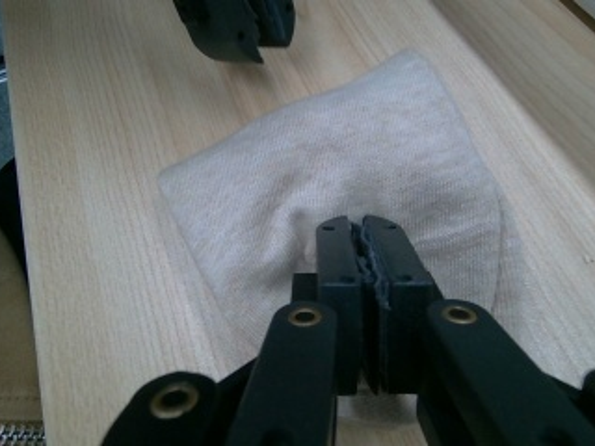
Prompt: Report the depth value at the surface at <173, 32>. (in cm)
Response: The camera is 17.6 centimetres from the surface at <173, 32>.

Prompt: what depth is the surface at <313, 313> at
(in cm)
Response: The depth is 6.3 centimetres.

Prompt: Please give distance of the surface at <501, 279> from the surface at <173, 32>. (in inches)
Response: It comes to 6.4 inches.

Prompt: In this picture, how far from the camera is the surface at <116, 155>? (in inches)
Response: I'd estimate 6.0 inches.

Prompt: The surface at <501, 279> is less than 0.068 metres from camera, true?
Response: No

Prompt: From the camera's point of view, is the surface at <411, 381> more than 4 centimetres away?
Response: Yes

